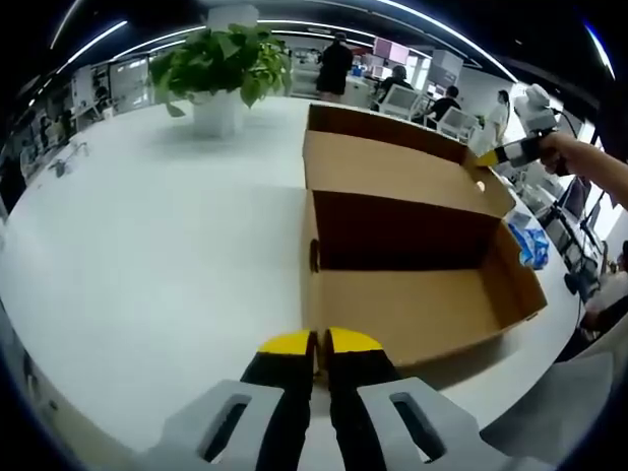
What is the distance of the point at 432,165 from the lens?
0.270 m

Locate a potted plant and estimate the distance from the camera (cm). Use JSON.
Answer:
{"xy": [224, 69], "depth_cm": 31.0}

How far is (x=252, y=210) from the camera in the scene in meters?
0.296

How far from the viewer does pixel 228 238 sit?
0.255 m

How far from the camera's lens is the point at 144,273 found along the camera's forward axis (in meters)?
0.197

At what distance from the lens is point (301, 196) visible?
335mm

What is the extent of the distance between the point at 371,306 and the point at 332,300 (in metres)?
0.040

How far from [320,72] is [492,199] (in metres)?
2.792

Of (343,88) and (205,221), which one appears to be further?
(343,88)

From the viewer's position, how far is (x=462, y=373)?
0.163 m

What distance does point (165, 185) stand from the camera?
1.023 ft

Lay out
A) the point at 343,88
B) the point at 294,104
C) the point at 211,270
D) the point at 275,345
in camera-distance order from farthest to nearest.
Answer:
the point at 343,88 > the point at 294,104 > the point at 211,270 > the point at 275,345

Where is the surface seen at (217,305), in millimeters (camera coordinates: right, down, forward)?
(-98, 70, 194)

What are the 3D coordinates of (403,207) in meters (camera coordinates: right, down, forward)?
(0.090, -0.028, 0.200)

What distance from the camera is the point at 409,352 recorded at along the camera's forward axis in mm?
169

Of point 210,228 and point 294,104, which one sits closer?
point 210,228

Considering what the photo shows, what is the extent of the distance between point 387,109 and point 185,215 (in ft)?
8.802

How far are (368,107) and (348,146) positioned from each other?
297.4cm
